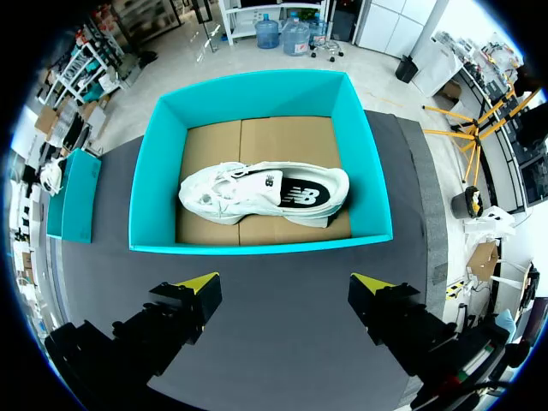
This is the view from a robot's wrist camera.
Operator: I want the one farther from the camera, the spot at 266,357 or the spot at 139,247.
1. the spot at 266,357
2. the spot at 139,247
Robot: 1
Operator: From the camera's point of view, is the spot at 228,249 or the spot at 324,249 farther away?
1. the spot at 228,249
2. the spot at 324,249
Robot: 2
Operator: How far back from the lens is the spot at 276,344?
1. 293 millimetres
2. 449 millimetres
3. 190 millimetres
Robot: 1
